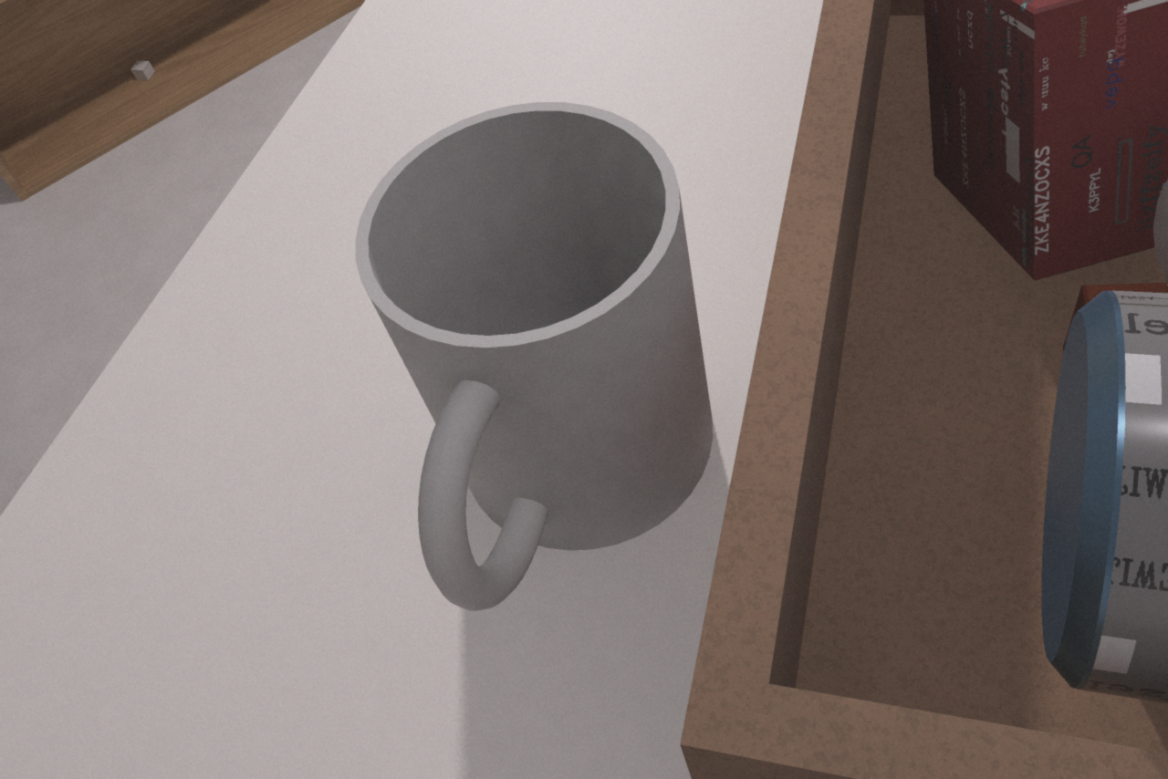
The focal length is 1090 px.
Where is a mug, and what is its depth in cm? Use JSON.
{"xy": [561, 390], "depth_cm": 23.1}
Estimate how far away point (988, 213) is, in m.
0.304
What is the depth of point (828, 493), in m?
0.284
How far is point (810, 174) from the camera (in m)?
0.252
